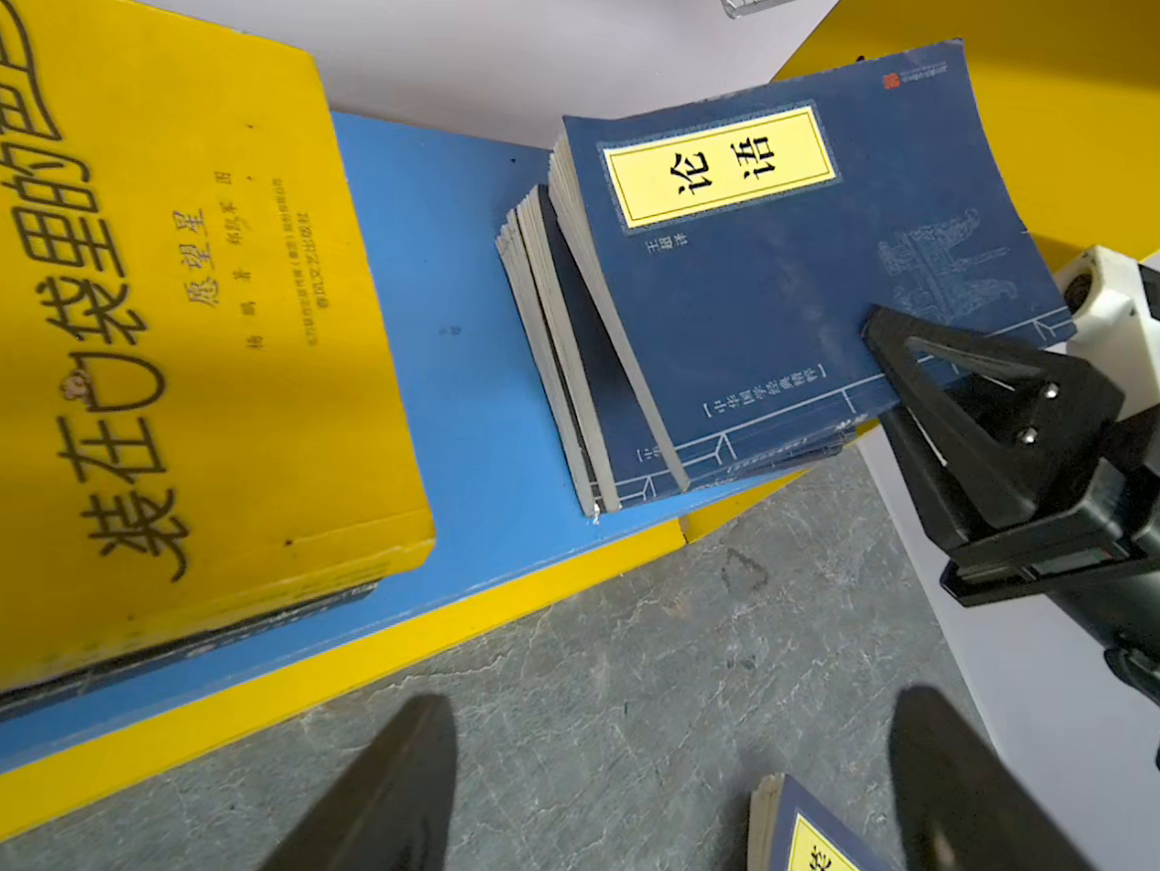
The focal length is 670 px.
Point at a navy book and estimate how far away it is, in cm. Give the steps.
Position in the image: (779, 249)
Edges: (743, 90), (872, 417)
Size in the image = sqrt((872 - 743)^2 + (417 - 90)^2) = 352 px
Real size: about 12.0 cm
Distance from the camera = focal length * real size / size in the image = 670 * 12.0 / 352 = 22.8 cm
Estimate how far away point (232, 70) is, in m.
0.187
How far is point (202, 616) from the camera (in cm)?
13.5
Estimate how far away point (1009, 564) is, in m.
0.232
